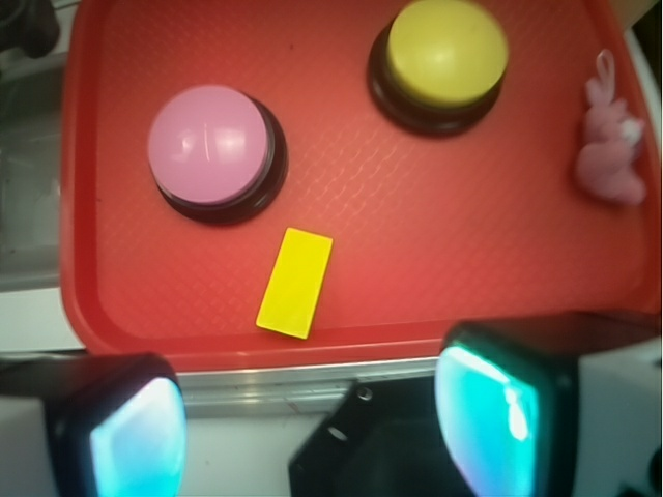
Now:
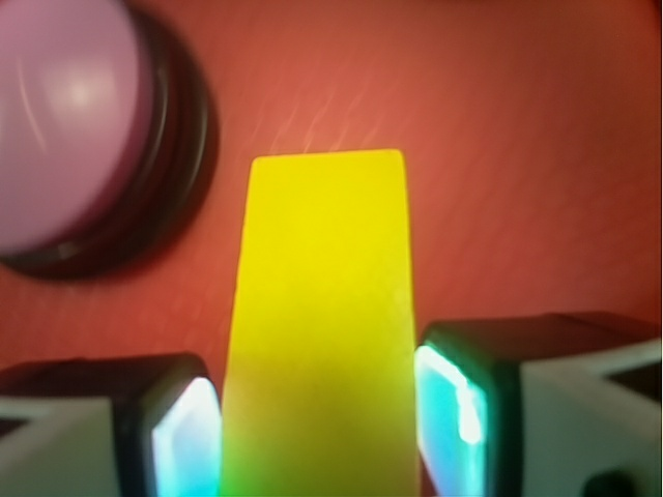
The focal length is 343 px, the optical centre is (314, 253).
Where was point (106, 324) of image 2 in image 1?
[206, 247]
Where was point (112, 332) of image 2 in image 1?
[208, 252]
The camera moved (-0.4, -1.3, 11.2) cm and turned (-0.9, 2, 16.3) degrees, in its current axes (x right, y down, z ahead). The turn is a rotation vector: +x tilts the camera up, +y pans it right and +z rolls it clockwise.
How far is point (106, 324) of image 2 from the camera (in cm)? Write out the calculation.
Match in image 1: (206, 247)
Lens distortion: too large to triangulate
Depth: about 12.6 cm
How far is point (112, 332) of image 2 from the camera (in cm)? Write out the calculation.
Match in image 1: (208, 252)
Lens distortion: too large to triangulate
Depth: about 12.6 cm
